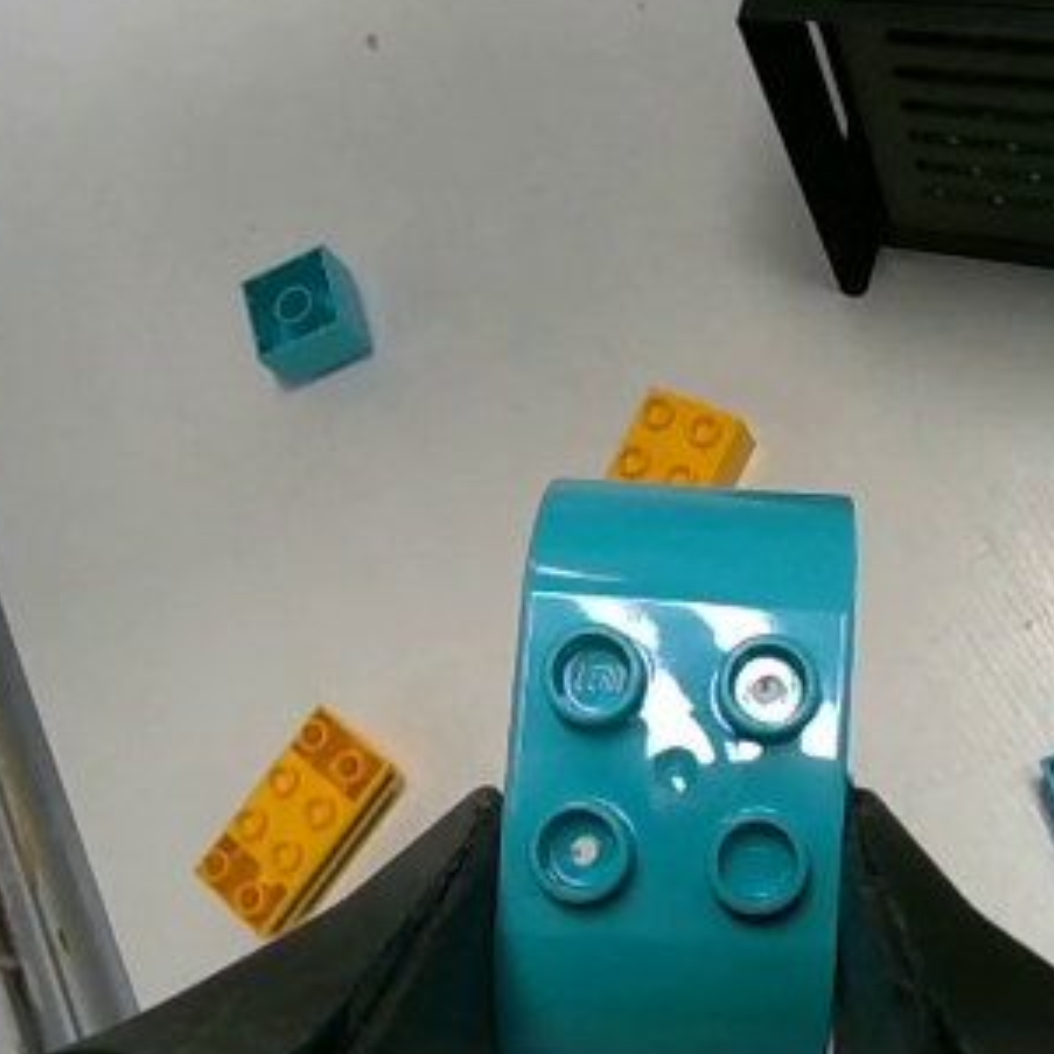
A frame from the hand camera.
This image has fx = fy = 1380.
Question: In this image, is the orange lego @ column 299, row 824 narrower than 0.05 metres? Answer in JSON.
Answer: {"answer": true}

Question: Depth estimate for the orange lego @ column 299, row 824, please. (in m) Answer in JSON.
Answer: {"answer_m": 0.404}

Question: How long would the orange lego @ column 299, row 824 be if I held it up to a ruler? (in m) Answer in JSON.
Answer: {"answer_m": 0.061}

Question: Which of the two, the teal lego @ column 688, row 614 or the black container, is further from the camera? Answer in JSON.
Answer: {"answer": "black container"}

